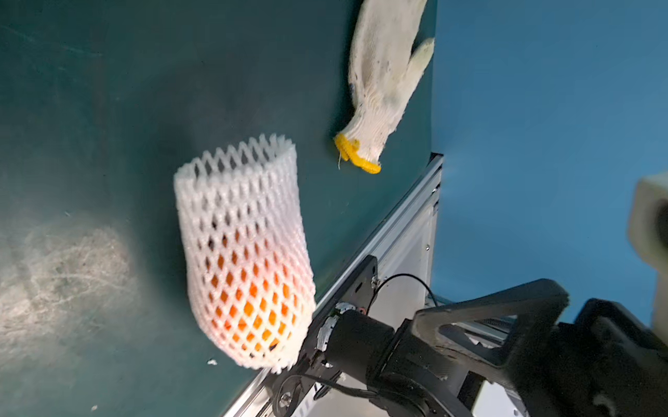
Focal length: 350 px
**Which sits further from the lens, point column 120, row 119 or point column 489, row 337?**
point column 489, row 337

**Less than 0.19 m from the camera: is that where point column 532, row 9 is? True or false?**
false

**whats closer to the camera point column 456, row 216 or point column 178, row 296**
point column 178, row 296

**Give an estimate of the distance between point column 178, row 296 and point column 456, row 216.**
0.479 m

